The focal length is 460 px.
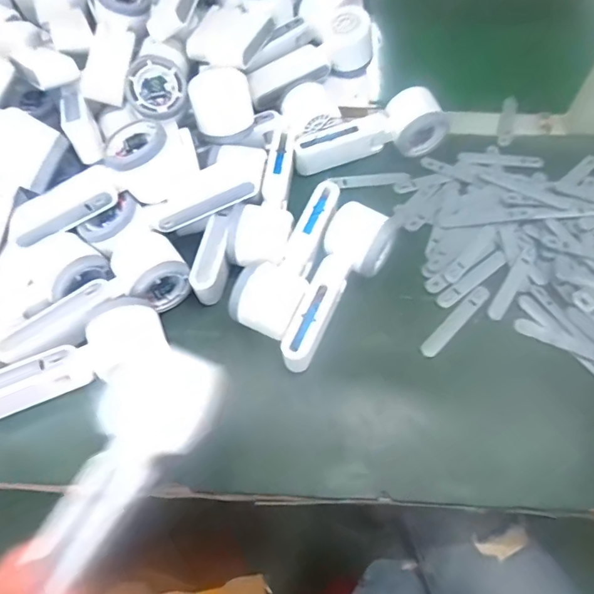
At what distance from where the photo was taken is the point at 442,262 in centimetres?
44.8

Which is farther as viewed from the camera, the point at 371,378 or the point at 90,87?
the point at 90,87

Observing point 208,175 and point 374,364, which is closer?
point 374,364

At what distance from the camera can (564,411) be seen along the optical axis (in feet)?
1.260

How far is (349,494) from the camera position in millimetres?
361

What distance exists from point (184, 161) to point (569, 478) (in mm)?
440

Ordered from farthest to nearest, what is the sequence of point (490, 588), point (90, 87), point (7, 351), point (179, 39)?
1. point (179, 39)
2. point (90, 87)
3. point (490, 588)
4. point (7, 351)

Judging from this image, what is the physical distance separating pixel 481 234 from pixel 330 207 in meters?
0.159

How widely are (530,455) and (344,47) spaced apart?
1.530 feet

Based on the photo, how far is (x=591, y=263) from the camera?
44.2 centimetres

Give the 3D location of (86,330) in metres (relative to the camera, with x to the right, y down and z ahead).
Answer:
(-0.174, 0.028, 0.380)

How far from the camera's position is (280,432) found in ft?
1.306

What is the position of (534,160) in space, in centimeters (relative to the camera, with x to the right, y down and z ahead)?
(26.3, -15.2, 50.9)

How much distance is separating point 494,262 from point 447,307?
7.1cm

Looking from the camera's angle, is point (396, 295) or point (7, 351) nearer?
point (7, 351)

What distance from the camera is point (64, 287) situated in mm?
394

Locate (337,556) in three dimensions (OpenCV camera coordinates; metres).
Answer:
(0.070, 0.450, 0.797)

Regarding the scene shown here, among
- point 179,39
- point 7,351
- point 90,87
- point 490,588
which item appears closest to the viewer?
point 7,351

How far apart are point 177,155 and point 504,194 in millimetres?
340

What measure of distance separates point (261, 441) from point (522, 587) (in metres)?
0.261

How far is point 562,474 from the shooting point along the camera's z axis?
362mm

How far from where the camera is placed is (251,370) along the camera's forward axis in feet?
1.361

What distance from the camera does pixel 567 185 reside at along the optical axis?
1.613 ft
